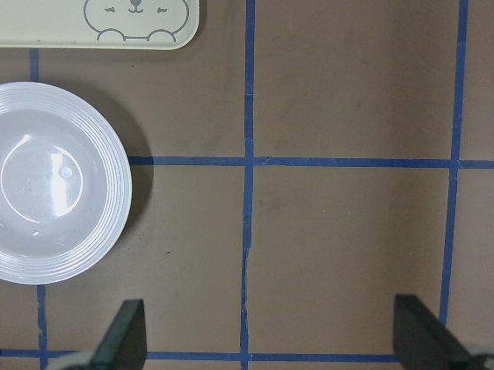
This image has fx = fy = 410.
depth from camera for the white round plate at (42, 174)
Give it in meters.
0.465

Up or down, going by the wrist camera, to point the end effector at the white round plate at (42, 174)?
up

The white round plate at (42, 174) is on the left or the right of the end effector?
left

